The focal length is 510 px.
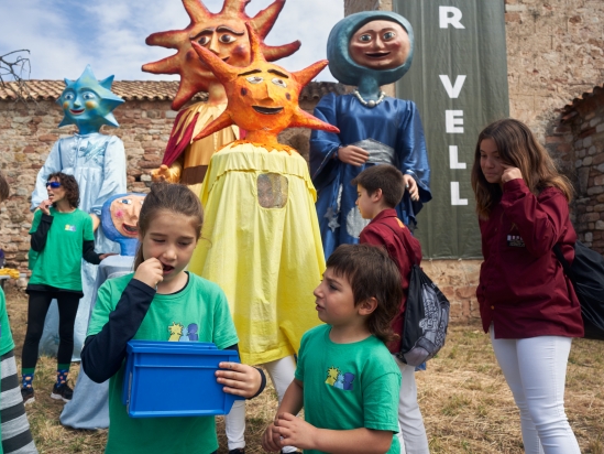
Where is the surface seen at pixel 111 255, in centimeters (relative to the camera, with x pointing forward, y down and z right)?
(291, 16, -108)

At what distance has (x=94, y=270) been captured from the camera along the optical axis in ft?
14.3

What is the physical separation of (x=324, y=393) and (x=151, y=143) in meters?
9.26

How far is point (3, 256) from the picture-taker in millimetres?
9442

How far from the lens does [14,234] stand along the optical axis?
9918 millimetres

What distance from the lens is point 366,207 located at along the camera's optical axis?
2.28 meters

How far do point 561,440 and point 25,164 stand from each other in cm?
1040

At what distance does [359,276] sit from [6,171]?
34.0 feet

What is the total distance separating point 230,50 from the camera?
344 centimetres

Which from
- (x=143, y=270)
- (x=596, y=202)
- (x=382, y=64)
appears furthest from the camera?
(x=596, y=202)

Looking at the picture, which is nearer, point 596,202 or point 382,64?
point 382,64

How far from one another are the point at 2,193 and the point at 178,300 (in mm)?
490

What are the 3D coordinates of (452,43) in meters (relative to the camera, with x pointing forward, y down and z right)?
(7.01, -2.51, 2.06)

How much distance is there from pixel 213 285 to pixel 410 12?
651 centimetres

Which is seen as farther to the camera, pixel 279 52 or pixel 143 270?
pixel 279 52

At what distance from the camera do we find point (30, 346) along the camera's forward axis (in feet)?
10.4

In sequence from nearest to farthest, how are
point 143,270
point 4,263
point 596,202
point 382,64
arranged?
point 143,270 < point 382,64 < point 596,202 < point 4,263

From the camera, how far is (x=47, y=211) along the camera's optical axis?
3400 millimetres

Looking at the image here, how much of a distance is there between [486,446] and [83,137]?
3798 millimetres

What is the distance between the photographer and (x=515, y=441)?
9.12 ft

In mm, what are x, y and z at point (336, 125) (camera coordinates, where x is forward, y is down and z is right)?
(3359, -667, 224)

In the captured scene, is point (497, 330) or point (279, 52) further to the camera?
point (279, 52)

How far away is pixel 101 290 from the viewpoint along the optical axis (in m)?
1.31
